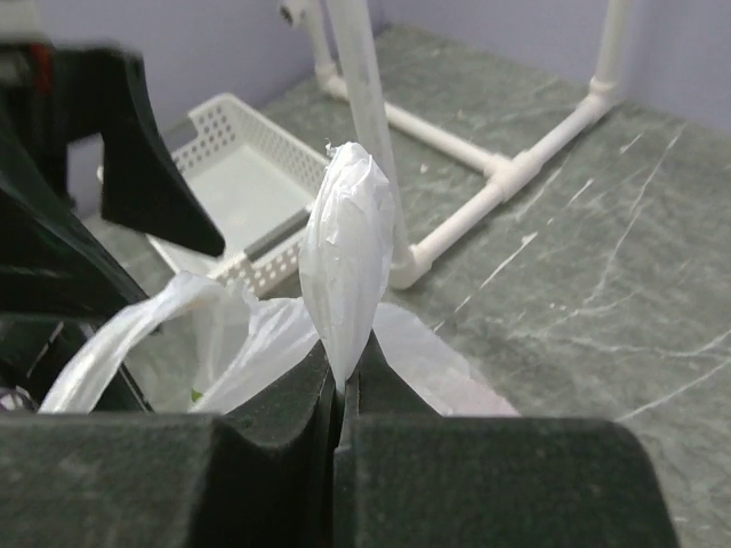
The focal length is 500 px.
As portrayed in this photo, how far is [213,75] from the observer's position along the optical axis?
77.9 centimetres

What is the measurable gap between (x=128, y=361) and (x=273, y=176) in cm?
30.9

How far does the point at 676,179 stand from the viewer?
0.57 meters

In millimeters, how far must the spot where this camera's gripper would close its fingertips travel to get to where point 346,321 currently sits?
50

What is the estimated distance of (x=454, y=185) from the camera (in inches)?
24.79

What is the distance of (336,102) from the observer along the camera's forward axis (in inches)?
31.15

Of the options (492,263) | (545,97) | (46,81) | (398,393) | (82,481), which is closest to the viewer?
(82,481)

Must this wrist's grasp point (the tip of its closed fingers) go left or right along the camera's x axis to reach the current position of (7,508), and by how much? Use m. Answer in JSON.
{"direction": "left", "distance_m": 0.017}

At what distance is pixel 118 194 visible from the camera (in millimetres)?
290

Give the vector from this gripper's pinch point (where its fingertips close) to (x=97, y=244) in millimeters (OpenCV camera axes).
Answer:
(-108, -30, 59)

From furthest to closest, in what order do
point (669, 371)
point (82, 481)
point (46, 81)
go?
point (669, 371), point (46, 81), point (82, 481)

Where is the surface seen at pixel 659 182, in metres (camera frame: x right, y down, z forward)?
(0.345, -0.108, 0.573)

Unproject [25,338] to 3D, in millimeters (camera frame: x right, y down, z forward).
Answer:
(-304, 58, 442)

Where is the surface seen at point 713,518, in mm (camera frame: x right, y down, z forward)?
(261, 184, 366)

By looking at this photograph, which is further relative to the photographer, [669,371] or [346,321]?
[669,371]

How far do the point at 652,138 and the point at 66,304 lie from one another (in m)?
0.66

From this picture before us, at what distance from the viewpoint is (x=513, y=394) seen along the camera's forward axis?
1.480 feet

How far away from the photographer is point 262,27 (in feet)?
2.60

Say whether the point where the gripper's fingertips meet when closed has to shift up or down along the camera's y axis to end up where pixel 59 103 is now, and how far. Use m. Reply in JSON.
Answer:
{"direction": "up", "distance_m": 0.100}

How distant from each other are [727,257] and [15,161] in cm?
59.2

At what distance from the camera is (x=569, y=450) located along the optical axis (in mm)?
32

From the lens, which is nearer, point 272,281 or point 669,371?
point 669,371

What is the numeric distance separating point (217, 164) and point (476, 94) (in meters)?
0.40

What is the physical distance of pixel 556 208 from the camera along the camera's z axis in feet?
1.89

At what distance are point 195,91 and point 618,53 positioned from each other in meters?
0.60
